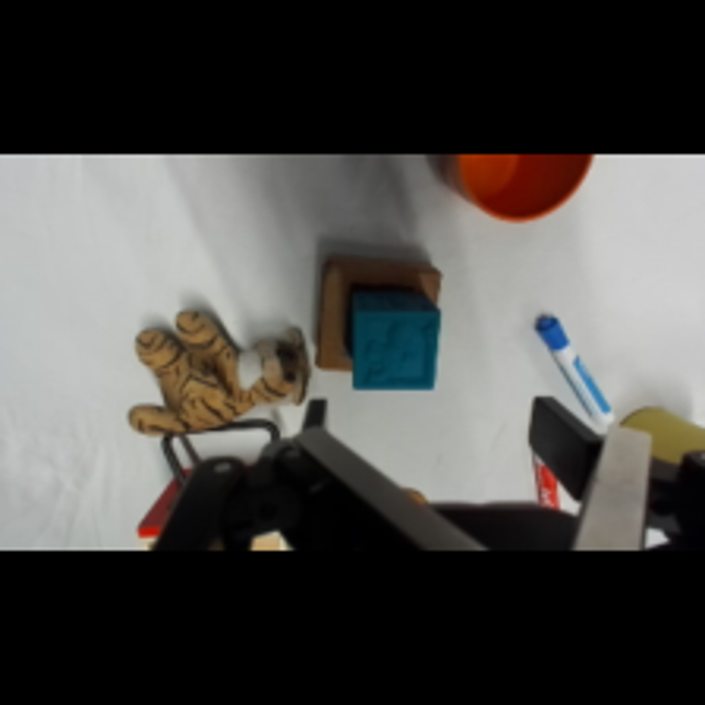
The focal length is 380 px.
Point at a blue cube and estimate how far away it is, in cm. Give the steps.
Pixel: (394, 335)
Edge pixels: (354, 339), (435, 339)
Apparent size = 435 - 354 = 81 px
Real size: about 5.4 cm
Distance from the camera = focal length * real size / apparent size = 380 * 5.4 / 81 = 25.3 cm
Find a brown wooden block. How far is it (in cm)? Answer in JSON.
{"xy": [341, 275], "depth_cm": 28.1}
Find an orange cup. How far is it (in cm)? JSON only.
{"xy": [508, 187], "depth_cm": 28.3}
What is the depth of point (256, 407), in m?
0.361
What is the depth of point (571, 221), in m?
0.306
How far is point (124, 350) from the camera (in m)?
0.338
